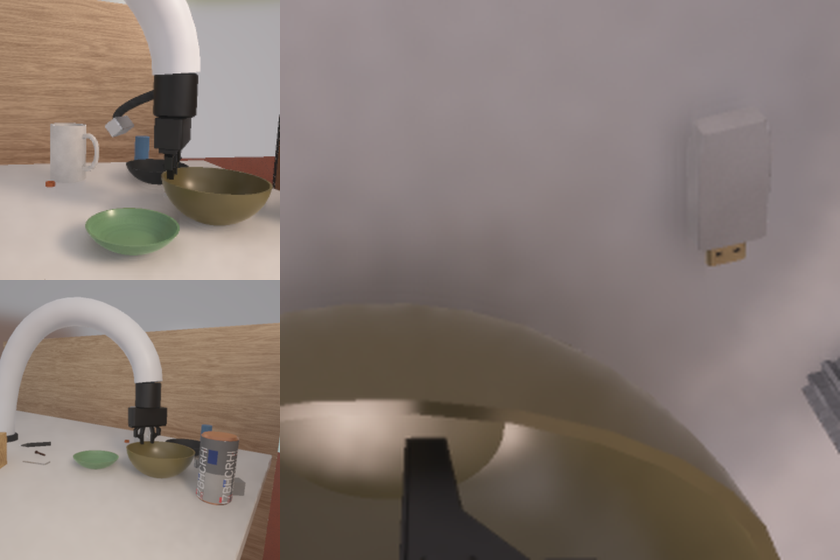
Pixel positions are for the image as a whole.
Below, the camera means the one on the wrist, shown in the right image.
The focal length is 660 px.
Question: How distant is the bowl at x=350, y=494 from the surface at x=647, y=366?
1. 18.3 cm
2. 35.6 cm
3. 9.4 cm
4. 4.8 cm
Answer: 3. 9.4 cm

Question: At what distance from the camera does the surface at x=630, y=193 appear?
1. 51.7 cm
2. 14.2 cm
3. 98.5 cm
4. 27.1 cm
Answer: 2. 14.2 cm

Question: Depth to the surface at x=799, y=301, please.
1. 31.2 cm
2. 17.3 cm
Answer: 2. 17.3 cm

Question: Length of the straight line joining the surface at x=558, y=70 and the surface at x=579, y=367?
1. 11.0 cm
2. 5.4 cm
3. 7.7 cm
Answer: 2. 5.4 cm

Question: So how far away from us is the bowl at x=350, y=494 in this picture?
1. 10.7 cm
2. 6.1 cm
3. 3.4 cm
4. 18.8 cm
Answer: 4. 18.8 cm

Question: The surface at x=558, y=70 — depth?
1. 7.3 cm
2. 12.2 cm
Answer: 2. 12.2 cm

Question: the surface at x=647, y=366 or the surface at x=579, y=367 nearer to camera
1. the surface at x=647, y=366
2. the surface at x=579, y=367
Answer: 2. the surface at x=579, y=367

